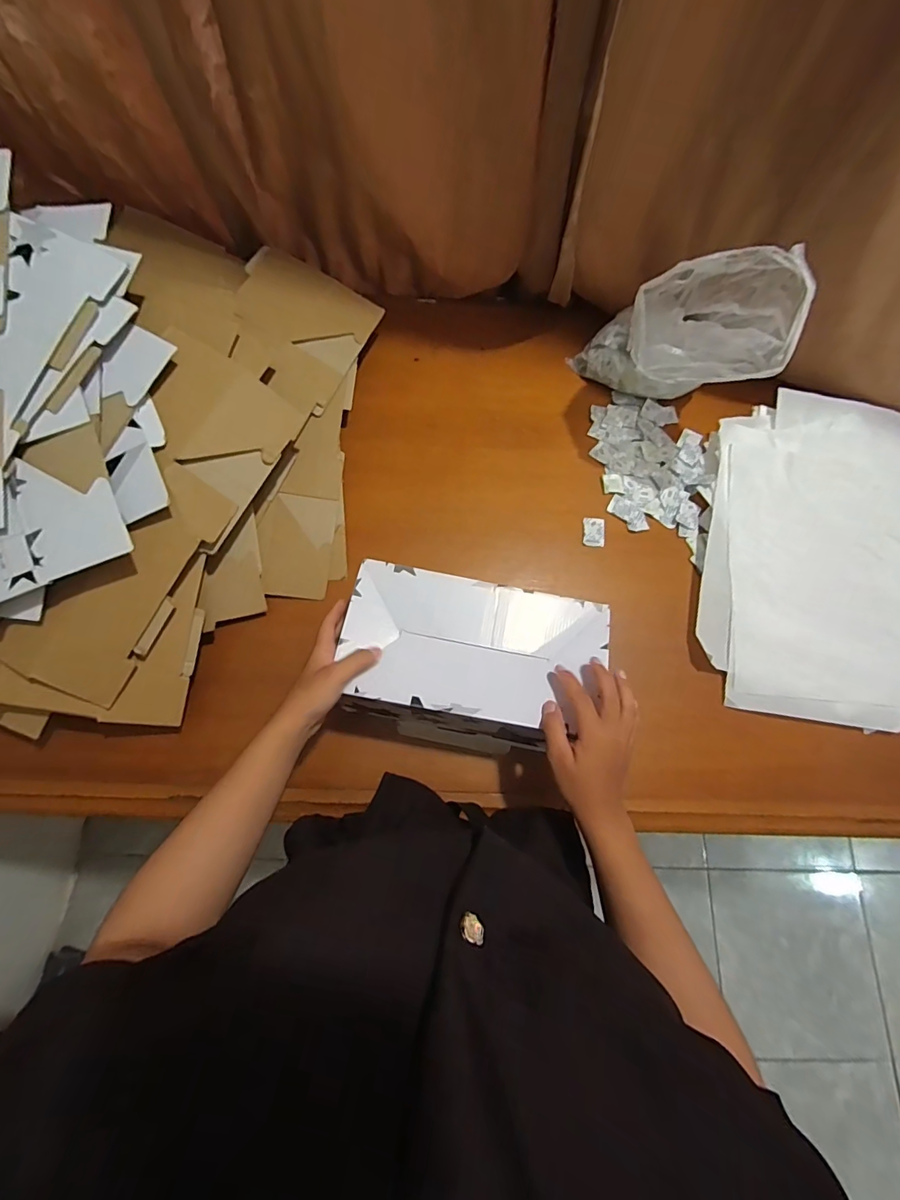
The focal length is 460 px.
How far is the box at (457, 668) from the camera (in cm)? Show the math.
Endpoints: (346, 613), (607, 665)
Real span ≈ 30.1 cm
Span in pixels = √((607 - 346)² + (665 - 613)²) = 266 px
Depth = focal length · real span / span in pixels = 460 · 30.1 / 266 = 52.1 cm
